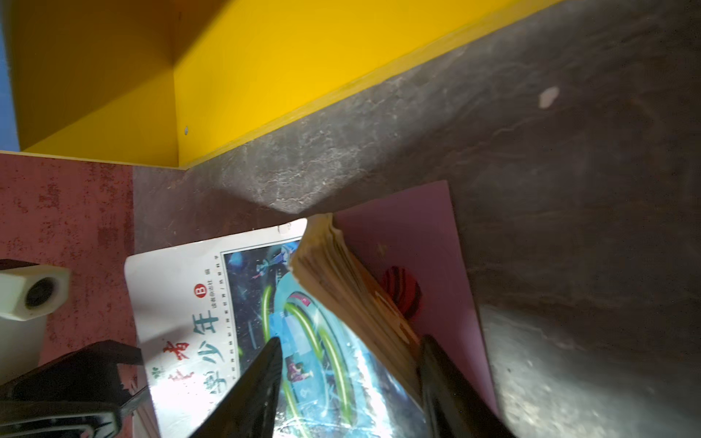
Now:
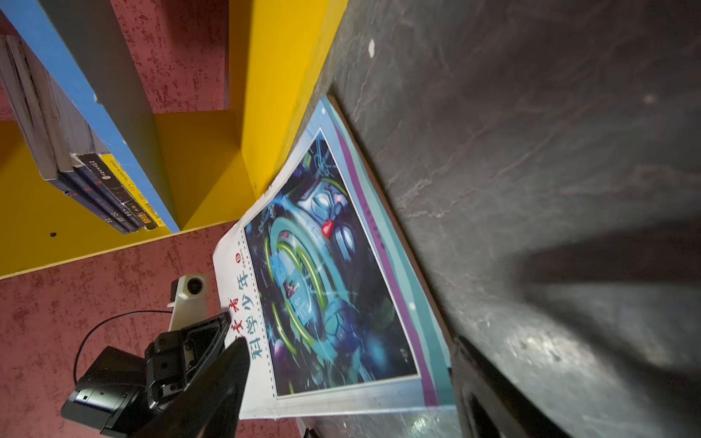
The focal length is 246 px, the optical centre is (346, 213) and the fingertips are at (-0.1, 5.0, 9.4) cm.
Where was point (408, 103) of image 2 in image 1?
[583, 198]
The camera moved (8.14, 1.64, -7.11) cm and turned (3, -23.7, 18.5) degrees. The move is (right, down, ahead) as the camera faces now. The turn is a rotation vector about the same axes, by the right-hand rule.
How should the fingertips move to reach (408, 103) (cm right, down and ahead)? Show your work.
In image 1: (583, 198)
Lens distortion: small
With the camera's turn undone = (583, 198) rotated by (-3, 23.7, -18.5) degrees = (891, 43)
Disparity in x = 891 - 408 = 483 px
Pixels from centre = 891 - 346 = 545 px
Depth = (focal length * move right - pixels from centre * move ahead) / disparity = (246 * 8.14 - 545 * (-7.11)) / 483 = (2002.44 - (-3874.95)) / 483 = 5877.39 / 483 = 12.2 cm
Right of the camera ~ 3.1 cm
Down from the camera ~ -5.1 cm
Offset = (right, down, depth) - fingertips = (3.1, -5.1, 12.2) - (-0.1, 5.0, 9.4) = (3.2, -10.1, 2.8) cm
Is that point where the fingertips would close? no
